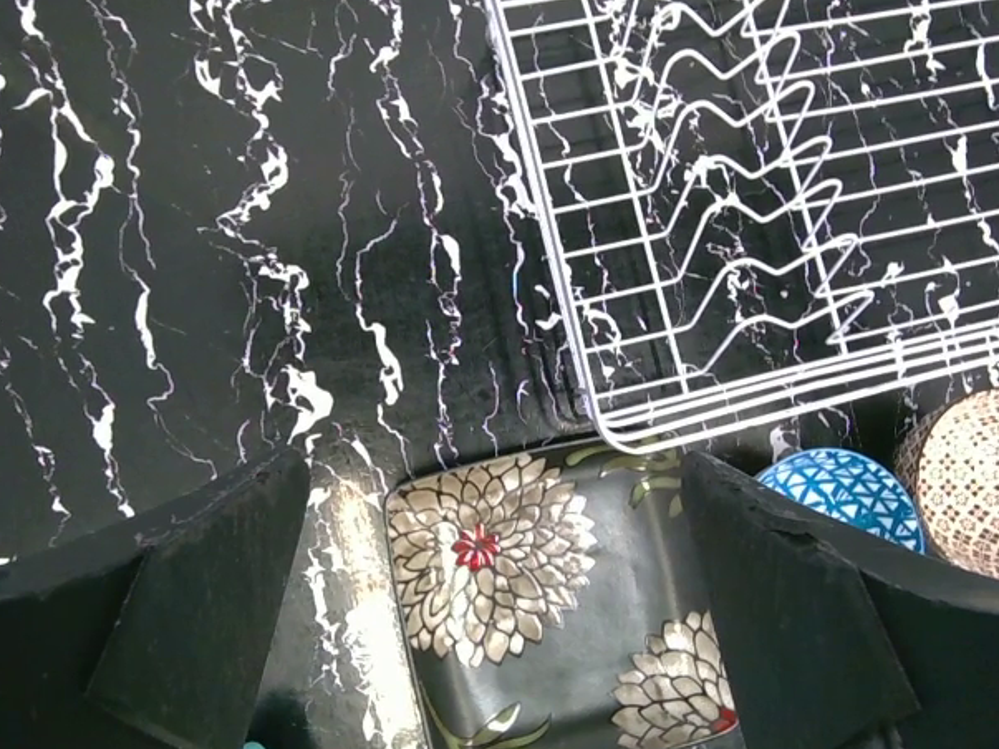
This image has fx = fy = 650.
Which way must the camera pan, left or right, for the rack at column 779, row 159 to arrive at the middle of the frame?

right

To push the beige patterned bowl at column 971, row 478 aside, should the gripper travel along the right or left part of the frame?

right

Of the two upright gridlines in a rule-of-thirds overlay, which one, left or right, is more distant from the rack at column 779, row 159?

left

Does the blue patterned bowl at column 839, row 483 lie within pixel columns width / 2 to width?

yes

